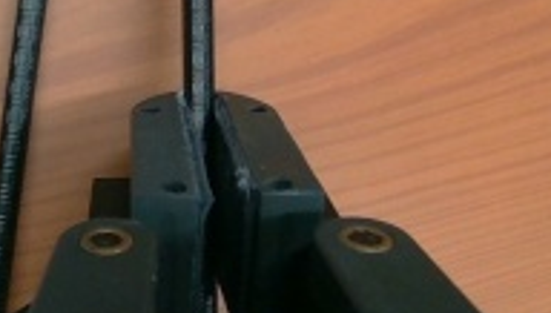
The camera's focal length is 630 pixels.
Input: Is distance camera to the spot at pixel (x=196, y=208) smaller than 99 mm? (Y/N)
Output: Y
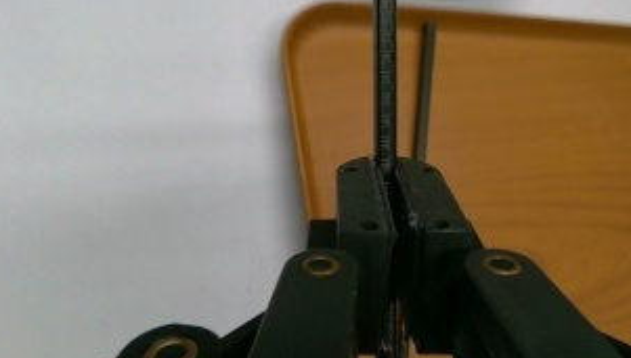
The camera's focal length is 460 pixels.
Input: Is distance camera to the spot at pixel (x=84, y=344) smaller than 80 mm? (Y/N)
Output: N
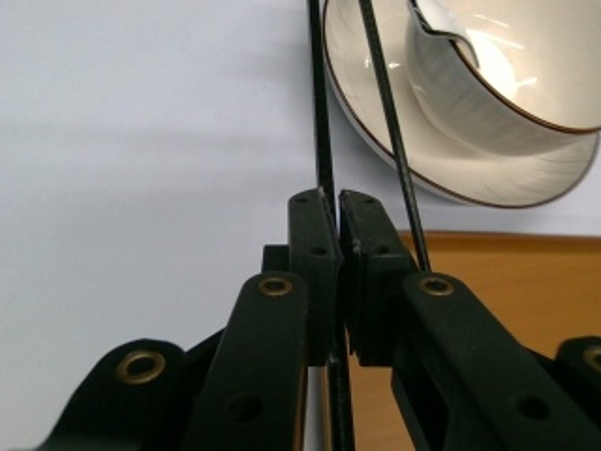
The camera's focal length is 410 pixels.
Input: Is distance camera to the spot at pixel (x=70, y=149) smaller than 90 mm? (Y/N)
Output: N
